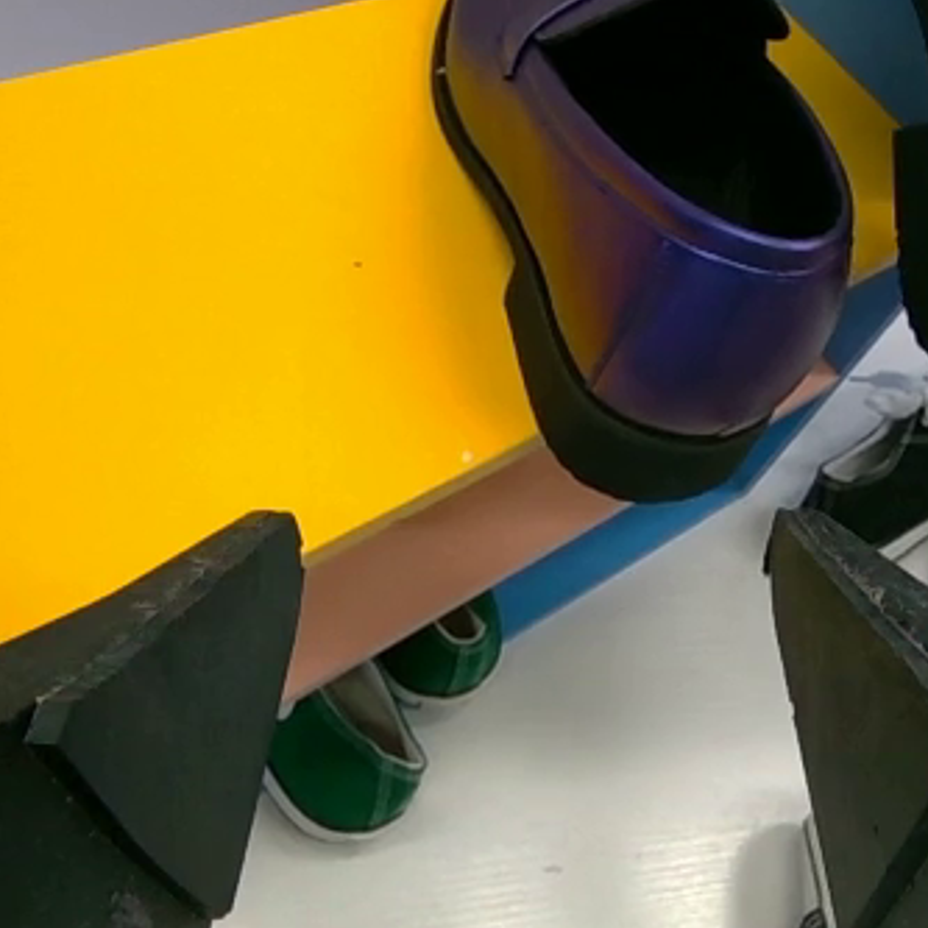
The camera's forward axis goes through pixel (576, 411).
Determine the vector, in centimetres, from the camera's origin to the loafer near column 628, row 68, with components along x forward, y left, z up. 35.7, -1.7, 11.2
